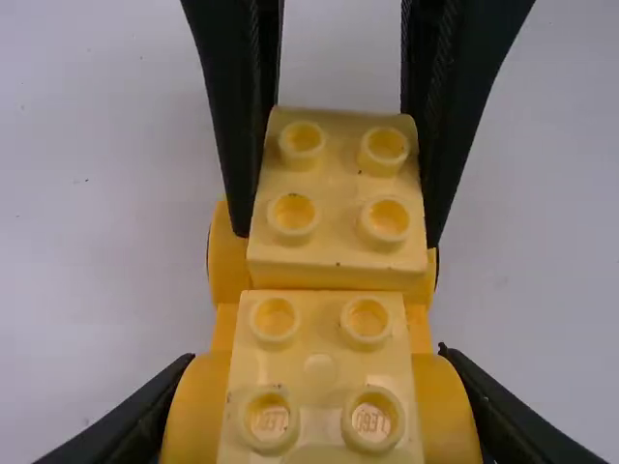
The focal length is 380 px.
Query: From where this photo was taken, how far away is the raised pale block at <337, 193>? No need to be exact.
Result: 7cm
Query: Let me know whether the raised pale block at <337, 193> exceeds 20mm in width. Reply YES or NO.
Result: YES
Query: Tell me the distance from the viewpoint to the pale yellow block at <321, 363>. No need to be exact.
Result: 6cm
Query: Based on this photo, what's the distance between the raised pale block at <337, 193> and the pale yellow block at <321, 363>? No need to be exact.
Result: 3cm
